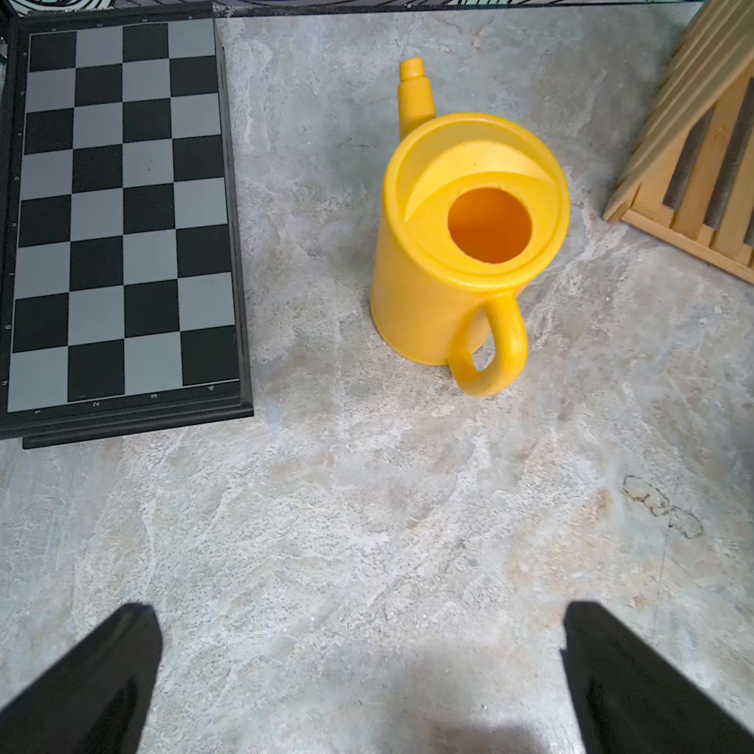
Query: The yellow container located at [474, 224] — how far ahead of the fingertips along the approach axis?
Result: 7.0 in
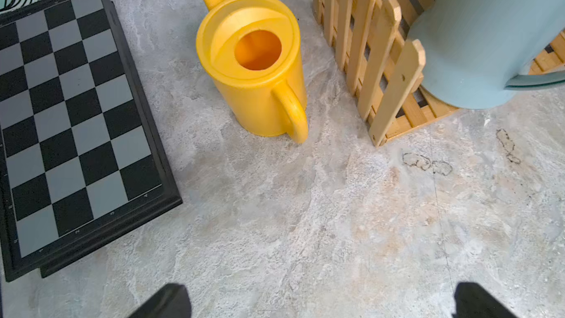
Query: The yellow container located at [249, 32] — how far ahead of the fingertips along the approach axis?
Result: 8.1 in
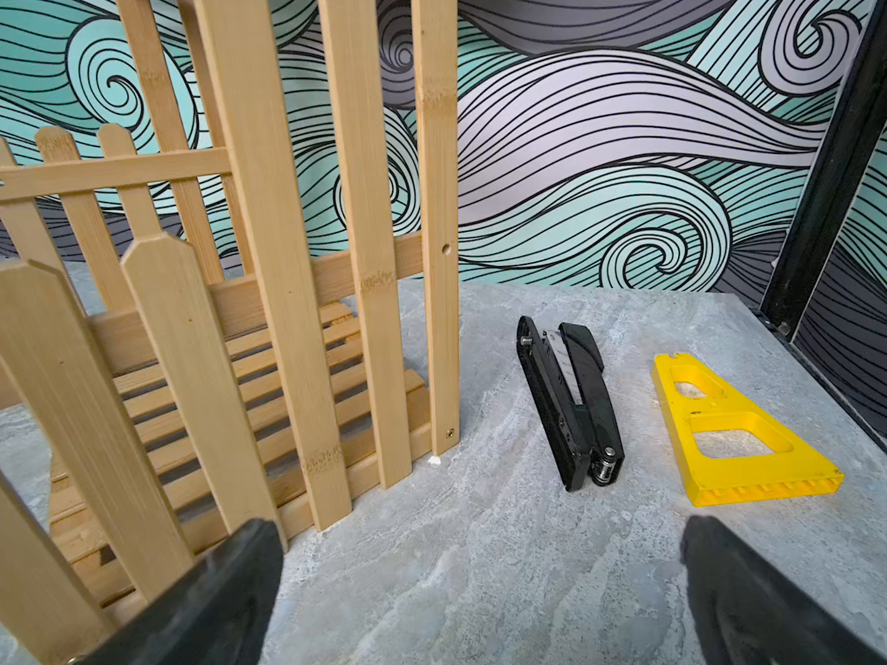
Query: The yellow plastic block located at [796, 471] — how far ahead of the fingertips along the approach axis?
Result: 4.9 in
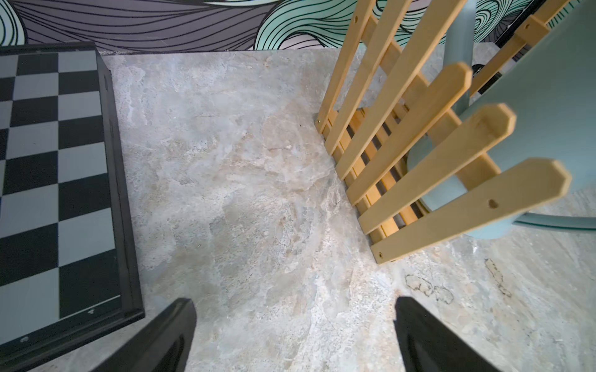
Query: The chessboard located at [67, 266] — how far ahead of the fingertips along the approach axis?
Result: 2.1 in
